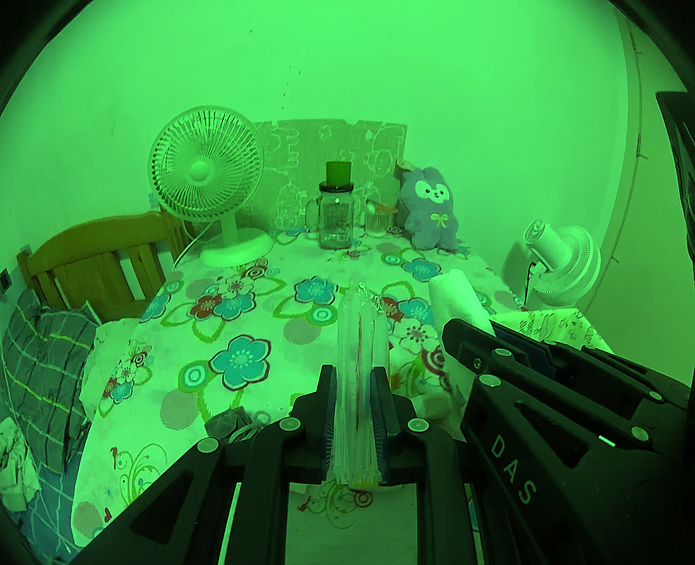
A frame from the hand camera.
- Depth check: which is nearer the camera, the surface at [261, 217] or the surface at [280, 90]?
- the surface at [280, 90]
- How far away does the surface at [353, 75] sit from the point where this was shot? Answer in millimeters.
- about 449 mm
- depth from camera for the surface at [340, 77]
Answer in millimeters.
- about 448 mm
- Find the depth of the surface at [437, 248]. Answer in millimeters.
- about 597 mm
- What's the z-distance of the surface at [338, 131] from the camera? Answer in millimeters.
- about 535 mm
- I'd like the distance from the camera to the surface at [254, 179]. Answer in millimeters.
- about 405 mm
